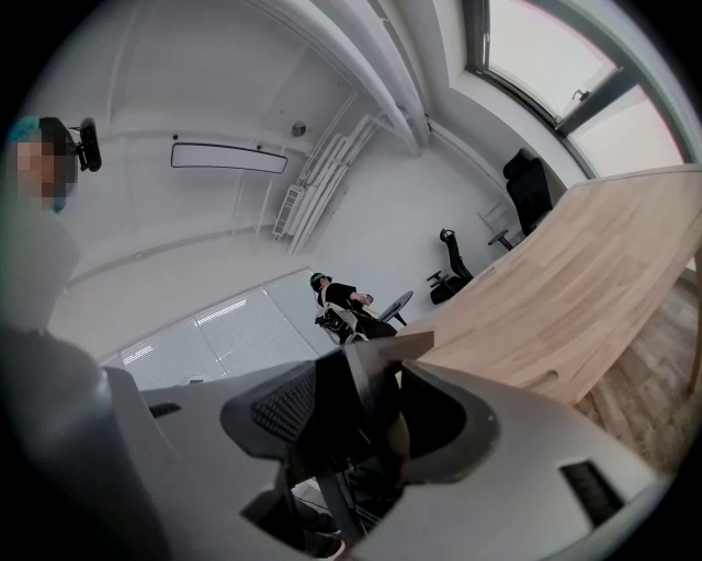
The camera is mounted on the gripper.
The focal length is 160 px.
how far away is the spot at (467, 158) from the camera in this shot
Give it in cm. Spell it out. one hundred thirty-eight centimetres
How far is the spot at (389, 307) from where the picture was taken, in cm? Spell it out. two hundred twenty-one centimetres
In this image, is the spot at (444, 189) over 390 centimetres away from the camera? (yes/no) no
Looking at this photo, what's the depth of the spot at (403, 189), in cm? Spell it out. two hundred seventeen centimetres
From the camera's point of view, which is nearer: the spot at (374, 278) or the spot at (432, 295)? the spot at (432, 295)
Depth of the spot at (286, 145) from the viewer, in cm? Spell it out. one hundred seventy-three centimetres
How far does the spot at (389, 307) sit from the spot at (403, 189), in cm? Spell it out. one hundred seventy centimetres
